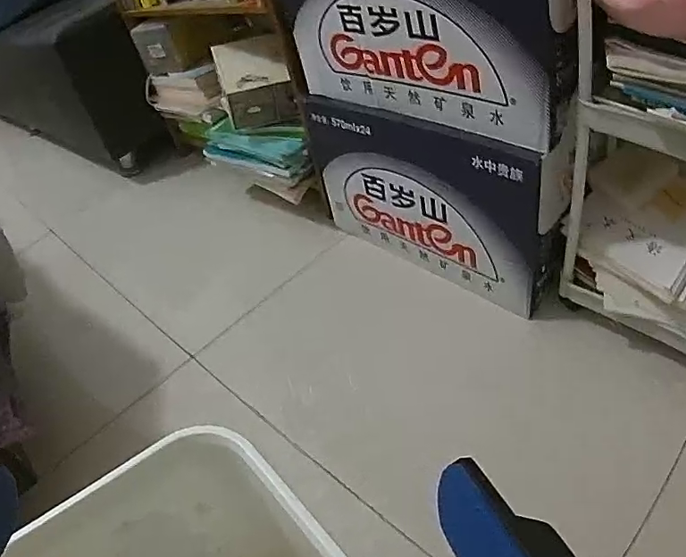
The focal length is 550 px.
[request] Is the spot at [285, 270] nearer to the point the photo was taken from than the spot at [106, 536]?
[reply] nope
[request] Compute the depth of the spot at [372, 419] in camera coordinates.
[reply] About 24.8 inches from the camera.
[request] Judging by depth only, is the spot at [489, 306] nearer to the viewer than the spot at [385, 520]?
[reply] nope
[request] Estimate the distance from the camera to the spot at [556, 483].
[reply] It's 21.0 inches away.
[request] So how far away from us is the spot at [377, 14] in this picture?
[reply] Its depth is about 22.8 inches.
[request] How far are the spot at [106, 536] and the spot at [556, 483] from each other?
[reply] Roughly 17.7 inches.
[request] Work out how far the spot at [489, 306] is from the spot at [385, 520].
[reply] Around 12.8 inches.
